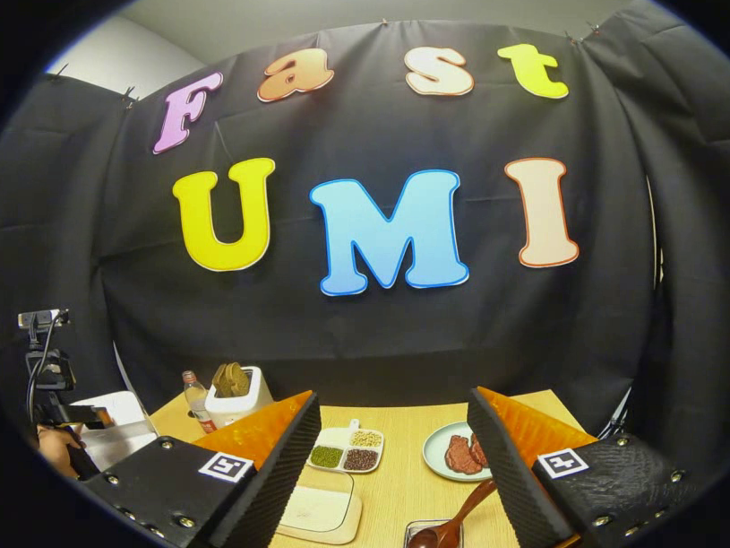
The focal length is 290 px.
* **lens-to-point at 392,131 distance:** 0.617 m.
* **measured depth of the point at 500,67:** 0.557 m.
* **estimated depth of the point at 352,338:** 0.659 m.
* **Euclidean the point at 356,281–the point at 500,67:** 0.812 m.
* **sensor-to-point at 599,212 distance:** 0.535 m.
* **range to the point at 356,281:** 0.650 m.
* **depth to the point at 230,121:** 0.650 m.
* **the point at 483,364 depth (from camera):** 0.619 m.
